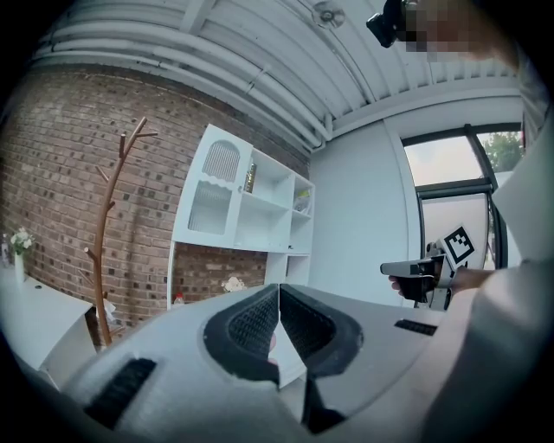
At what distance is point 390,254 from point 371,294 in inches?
15.30

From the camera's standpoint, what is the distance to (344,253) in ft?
3.955

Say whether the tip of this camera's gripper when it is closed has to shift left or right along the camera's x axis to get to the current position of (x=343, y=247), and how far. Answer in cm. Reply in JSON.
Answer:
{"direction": "right", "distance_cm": 65.9}

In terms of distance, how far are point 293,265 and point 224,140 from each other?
3.670ft

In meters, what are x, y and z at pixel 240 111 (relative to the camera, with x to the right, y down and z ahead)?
(-0.383, -1.139, 1.087)

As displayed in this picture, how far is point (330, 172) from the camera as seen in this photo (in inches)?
59.61

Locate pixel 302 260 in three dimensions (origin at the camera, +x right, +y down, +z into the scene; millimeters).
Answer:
(222, 344, 1111)

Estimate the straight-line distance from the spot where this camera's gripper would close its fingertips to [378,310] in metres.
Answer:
0.075

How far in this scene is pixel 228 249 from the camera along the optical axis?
3.126ft

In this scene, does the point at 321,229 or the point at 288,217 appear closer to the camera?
the point at 288,217

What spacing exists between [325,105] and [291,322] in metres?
1.986

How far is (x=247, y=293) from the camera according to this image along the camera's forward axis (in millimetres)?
91

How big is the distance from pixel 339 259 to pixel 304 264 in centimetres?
42.0

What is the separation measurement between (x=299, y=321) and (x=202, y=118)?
1.374m

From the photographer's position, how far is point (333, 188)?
4.721ft

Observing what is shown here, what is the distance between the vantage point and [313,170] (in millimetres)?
1706

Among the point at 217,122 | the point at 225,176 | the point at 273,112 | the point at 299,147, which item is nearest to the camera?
the point at 225,176

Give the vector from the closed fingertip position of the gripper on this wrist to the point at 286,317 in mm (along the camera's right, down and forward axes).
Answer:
(0, 26, -16)

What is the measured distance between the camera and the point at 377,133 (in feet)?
3.638

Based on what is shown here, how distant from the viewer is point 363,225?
1.122m

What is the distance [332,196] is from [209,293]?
1.524 meters

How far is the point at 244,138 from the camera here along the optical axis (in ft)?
3.636

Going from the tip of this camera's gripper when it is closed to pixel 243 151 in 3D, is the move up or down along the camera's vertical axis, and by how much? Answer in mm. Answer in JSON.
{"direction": "up", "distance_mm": 474}

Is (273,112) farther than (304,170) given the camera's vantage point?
No

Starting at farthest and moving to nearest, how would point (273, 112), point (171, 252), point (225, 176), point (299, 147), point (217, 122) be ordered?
point (299, 147) > point (273, 112) > point (217, 122) > point (225, 176) > point (171, 252)

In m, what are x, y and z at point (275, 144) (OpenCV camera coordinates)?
(-0.018, -0.885, 1.370)

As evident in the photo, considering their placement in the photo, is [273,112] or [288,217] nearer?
[288,217]
